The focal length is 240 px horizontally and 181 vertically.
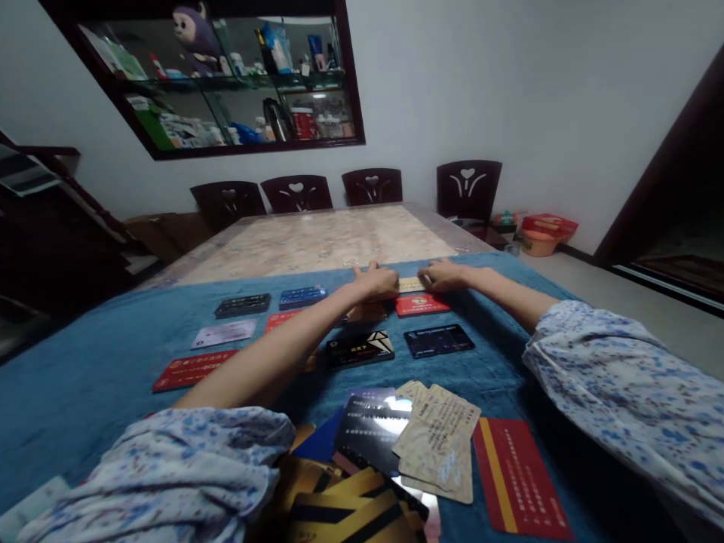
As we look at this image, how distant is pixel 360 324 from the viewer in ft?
1.225

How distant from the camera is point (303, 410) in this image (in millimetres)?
261

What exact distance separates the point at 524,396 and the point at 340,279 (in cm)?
38.9

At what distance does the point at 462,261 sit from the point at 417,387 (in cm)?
38.5

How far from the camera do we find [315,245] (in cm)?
76.9

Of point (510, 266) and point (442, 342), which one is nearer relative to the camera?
point (442, 342)

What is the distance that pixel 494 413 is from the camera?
0.228 m

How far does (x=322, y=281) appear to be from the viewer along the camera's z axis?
1.697 feet

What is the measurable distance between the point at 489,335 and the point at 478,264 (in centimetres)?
25.1

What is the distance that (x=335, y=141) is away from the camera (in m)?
1.582

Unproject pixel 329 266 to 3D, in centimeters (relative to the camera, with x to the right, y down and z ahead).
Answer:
(-7.9, -1.7, 60.9)

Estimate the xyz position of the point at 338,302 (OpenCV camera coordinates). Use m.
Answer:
(-0.027, 0.049, 0.283)

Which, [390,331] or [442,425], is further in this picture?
[390,331]

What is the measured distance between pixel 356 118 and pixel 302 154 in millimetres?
441

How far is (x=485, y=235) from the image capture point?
1.708 m

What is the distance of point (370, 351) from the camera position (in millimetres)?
316

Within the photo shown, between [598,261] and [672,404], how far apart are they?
2.198 meters

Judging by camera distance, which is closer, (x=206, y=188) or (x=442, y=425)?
(x=442, y=425)

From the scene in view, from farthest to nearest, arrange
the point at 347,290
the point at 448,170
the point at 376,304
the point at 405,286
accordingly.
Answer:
1. the point at 448,170
2. the point at 405,286
3. the point at 376,304
4. the point at 347,290

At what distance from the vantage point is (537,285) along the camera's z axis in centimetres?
41.6

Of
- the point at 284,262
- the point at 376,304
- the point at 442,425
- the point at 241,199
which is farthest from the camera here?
the point at 241,199

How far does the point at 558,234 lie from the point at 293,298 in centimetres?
213.9

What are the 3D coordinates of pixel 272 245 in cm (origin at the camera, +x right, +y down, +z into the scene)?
(-29.6, -11.5, 82.8)
